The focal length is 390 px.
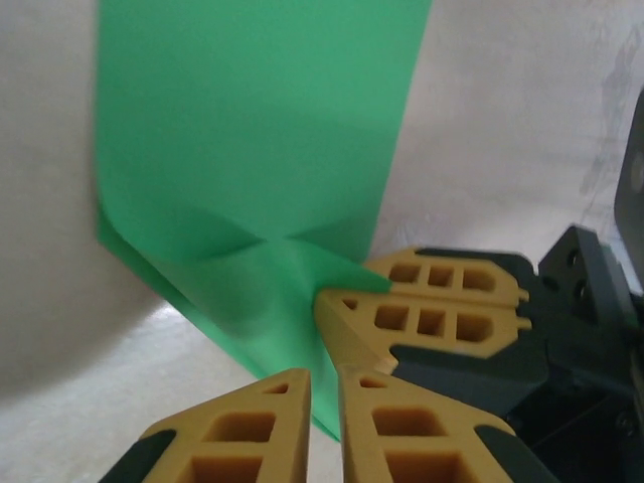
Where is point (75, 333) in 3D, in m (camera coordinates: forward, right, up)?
(0.089, -0.055, -0.022)

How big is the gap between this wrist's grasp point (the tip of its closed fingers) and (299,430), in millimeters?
28

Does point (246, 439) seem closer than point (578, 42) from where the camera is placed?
Yes

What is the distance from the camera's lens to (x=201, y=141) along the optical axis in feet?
0.316

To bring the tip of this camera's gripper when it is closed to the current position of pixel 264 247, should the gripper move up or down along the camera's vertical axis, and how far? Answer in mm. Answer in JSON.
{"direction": "up", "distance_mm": 32}

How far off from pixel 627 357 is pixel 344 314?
78mm

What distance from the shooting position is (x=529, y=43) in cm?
20.3

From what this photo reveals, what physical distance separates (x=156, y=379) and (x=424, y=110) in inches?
5.29

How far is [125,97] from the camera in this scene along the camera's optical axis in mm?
82

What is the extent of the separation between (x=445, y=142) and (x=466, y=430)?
13.7 centimetres

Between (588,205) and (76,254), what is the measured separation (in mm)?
457

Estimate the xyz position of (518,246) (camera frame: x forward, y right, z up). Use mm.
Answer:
(283, 145, -5)

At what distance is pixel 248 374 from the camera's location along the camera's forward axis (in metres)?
0.131

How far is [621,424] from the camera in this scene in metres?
0.099

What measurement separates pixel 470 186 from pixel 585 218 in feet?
0.931

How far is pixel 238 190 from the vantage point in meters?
0.108

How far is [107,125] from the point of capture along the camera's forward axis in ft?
0.266

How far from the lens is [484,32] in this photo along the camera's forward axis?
0.170m

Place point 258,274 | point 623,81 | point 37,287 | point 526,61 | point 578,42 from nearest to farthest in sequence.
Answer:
point 37,287, point 258,274, point 526,61, point 578,42, point 623,81

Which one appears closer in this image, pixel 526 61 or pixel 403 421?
pixel 403 421

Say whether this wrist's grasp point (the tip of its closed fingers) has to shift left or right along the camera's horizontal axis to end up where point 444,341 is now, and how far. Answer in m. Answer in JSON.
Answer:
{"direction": "right", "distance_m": 0.035}

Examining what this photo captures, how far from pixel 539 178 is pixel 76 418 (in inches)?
11.53

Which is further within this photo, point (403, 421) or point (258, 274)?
point (258, 274)

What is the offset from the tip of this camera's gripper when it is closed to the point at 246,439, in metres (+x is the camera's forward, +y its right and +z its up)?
(-0.020, -0.014, -0.004)

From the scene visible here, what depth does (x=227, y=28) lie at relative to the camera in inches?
3.64

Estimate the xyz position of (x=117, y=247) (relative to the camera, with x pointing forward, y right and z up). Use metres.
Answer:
(0.090, -0.046, -0.002)

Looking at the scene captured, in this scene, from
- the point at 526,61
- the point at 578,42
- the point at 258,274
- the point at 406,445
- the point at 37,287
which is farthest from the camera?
the point at 578,42
